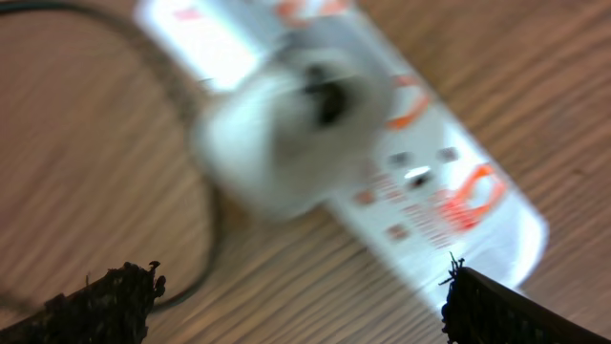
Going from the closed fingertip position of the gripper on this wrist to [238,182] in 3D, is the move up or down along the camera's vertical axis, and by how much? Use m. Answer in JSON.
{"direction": "up", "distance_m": 0.030}

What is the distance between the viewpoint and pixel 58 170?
169mm

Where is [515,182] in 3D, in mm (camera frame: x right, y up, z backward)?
(110, -7, -159)

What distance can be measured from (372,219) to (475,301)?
61 millimetres

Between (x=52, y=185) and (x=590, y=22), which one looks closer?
(x=590, y=22)

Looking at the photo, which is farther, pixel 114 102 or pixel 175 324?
pixel 175 324

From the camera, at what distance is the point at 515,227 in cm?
14.0

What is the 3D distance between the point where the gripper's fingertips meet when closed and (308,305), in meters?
0.095

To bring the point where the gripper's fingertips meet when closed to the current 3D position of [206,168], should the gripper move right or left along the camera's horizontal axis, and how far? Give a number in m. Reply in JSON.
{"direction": "left", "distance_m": 0.051}

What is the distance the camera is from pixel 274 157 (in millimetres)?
107

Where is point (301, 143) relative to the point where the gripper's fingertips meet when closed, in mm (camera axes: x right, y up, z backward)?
(0, 44, -11)

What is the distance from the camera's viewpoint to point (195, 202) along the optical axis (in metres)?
0.170

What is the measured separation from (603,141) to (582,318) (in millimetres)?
100

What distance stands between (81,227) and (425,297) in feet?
0.623

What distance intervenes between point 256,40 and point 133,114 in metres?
0.082

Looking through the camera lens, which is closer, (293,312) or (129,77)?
(129,77)

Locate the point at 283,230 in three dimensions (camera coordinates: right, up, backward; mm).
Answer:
(-11, -33, -170)

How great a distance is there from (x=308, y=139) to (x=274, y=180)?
0.019 m

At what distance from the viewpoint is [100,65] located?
0.157m

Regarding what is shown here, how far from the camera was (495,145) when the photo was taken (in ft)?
0.511

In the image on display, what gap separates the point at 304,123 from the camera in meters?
0.103

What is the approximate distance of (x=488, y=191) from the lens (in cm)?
13.8

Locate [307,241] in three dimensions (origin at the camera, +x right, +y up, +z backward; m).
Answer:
(0.003, -0.039, -0.171)

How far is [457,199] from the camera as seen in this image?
5.37 inches

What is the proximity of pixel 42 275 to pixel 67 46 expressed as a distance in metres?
0.133
